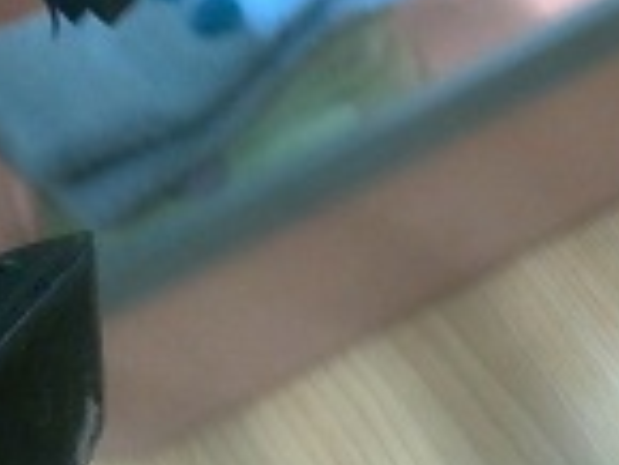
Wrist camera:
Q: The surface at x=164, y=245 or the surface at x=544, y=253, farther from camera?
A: The surface at x=544, y=253.
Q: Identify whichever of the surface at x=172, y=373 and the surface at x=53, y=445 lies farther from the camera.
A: The surface at x=172, y=373.
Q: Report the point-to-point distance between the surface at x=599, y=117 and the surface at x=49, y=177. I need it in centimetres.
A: About 12.4 centimeters.
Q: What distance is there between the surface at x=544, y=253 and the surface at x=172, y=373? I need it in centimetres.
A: About 10.3 centimeters.
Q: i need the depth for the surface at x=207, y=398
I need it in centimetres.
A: About 23.1 centimeters.
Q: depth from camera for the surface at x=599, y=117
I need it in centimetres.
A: About 20.7 centimeters.
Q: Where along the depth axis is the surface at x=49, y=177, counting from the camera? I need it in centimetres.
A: About 21.0 centimeters.
